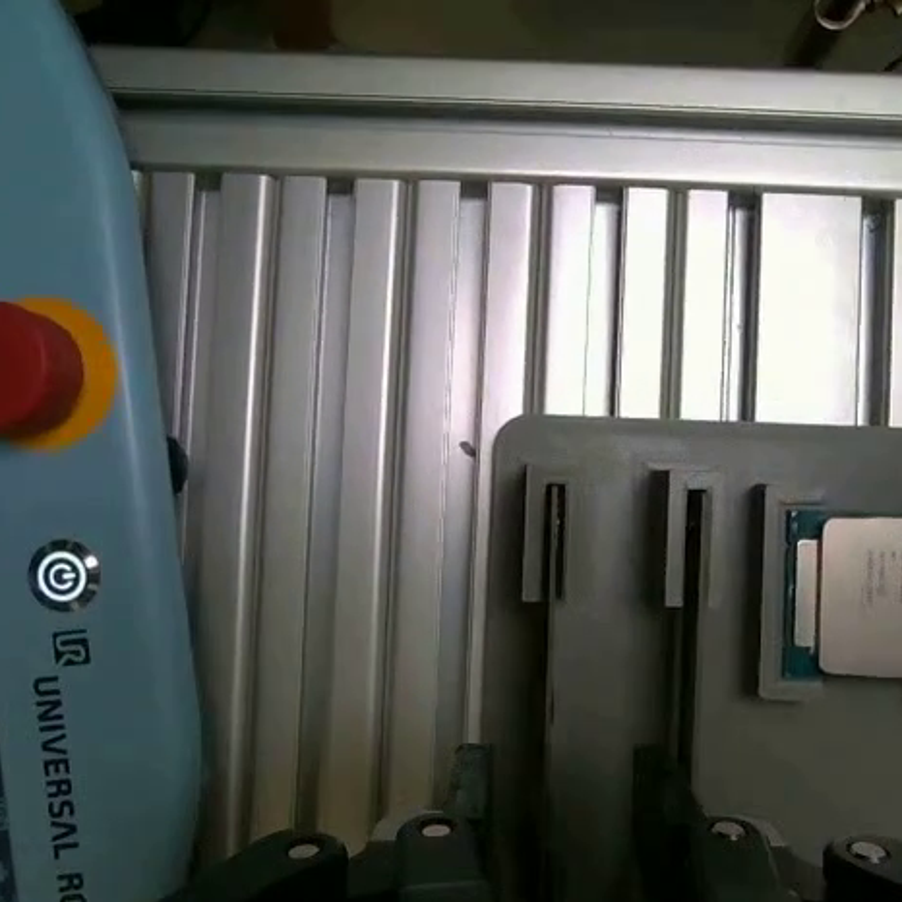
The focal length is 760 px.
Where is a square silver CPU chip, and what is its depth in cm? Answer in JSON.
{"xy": [889, 571], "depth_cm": 20.0}
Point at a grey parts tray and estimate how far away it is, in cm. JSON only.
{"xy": [641, 595], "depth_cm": 21.4}
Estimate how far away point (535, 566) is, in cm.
19.4
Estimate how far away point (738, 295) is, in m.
0.226
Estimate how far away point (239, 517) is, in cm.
22.4
